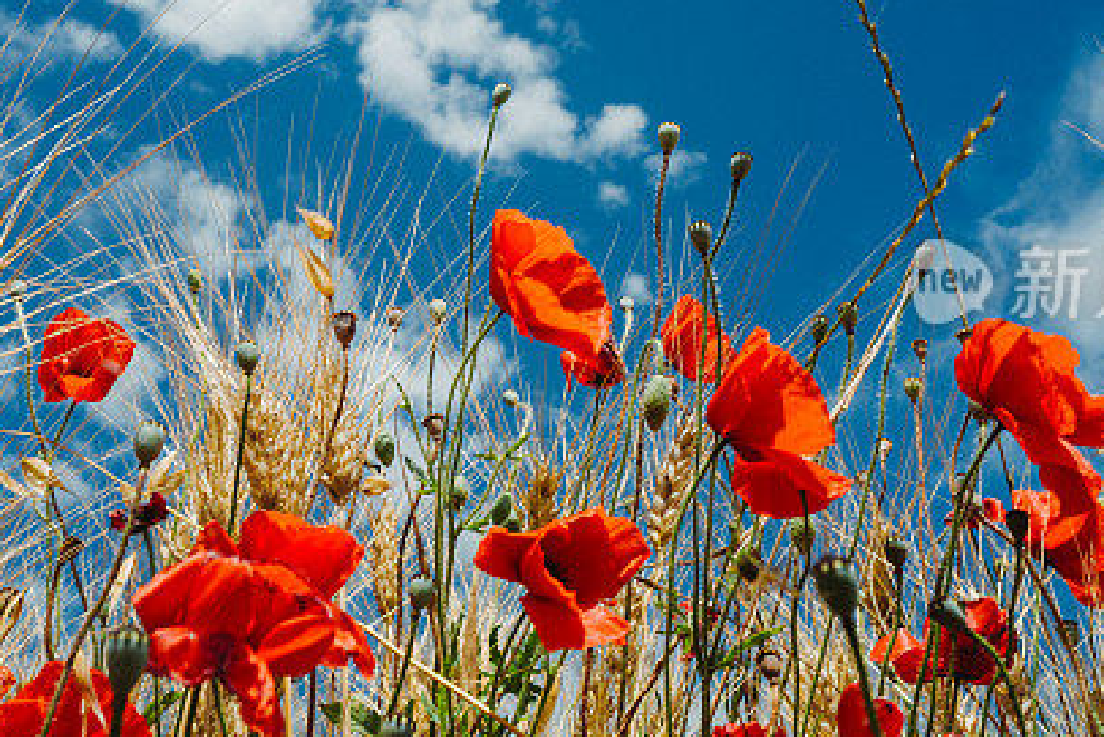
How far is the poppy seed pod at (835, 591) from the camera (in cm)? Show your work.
Edge pixels: (824, 556), (850, 626)
Physical span ~ 2.2 cm
Apparent span = sqrt((850 - 824)**2 + (626 - 556)**2) = 75 px
Focal length ~ 1330 px
Depth = focal length * physical span / apparent span = 1330 * 2.2 / 75 = 39.0 cm
